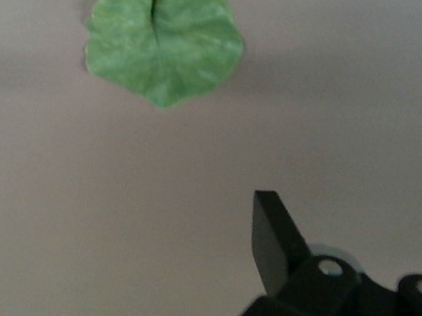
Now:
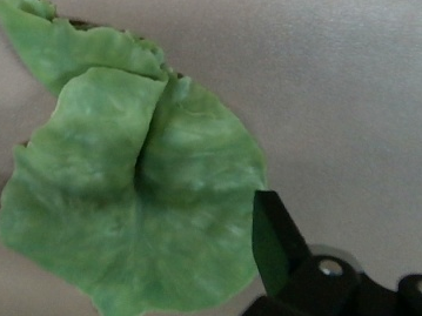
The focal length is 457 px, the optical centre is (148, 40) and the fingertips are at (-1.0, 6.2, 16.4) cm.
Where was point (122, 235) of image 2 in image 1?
[152, 55]
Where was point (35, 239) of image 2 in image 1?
[108, 67]
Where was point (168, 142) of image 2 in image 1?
out of view
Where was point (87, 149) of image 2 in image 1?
[121, 10]
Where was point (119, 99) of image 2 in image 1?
out of view
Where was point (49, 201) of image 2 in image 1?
[110, 44]
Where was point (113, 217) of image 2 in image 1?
[145, 46]
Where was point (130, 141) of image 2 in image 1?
[142, 1]
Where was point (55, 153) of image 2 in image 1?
[106, 16]
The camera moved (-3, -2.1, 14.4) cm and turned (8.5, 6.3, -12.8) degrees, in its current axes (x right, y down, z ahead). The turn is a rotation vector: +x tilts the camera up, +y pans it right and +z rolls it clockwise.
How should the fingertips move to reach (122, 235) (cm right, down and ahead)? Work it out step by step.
In image 1: (152, 55)
Lens distortion: small
Corrected for the turn = (152, 55) rotated by (-8.5, -6.3, 12.8) degrees = (90, 118)
Disparity in y = 118 - 235 = -117 px
Pixels from centre = 118 - 40 = 78 px
Depth = (focal length × move down - pixels from centre × move ahead) / disparity = (457 × (-2.1) - 78 × 14.4) / (-117) = (-959.7 - 1123.2) / (-117) = -2082.9 / (-117) = 17.8 cm
Right of the camera = (x - centre x) × depth / focal length = (122 - 148) × 17.8 / 457 = -1.0 cm
Down from the camera = (y - centre y) × depth / focal length = (235 - 40) × 17.8 / 457 = 7.6 cm
Offset = (right, down, depth) - fingertips = (-1.0, 7.6, 17.8) - (-1.0, 6.2, 16.4) = (0.0, 1.4, 1.4) cm
If I closed now, would that point be between the fingertips? maybe
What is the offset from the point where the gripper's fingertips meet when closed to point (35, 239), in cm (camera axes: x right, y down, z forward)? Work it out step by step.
In image 1: (108, 67)
Lens distortion: small
Corrected for the turn = (108, 67) rotated by (-8.5, -6.3, 12.8) degrees = (43, 121)
Disparity in y = 121 - 239 = -118 px
Pixels from centre = 121 - 40 = 81 px
Depth = (focal length × move down - pixels from centre × move ahead) / disparity = (457 × (-2.1) - 81 × 14.4) / (-118) = (-959.7 - 1166.4) / (-118) = -2126.1 / (-118) = 18.0 cm
Right of the camera = (x - centre x) × depth / focal length = (35 - 148) × 18.0 / 457 = -4.5 cm
Down from the camera = (y - centre y) × depth / focal length = (239 - 40) × 18.0 / 457 = 7.8 cm
Offset = (right, down, depth) - fingertips = (-4.5, 7.8, 18.0) - (-1.0, 6.2, 16.4) = (-3.5, 1.6, 1.6) cm
If I closed now, would that point be between the fingertips? no
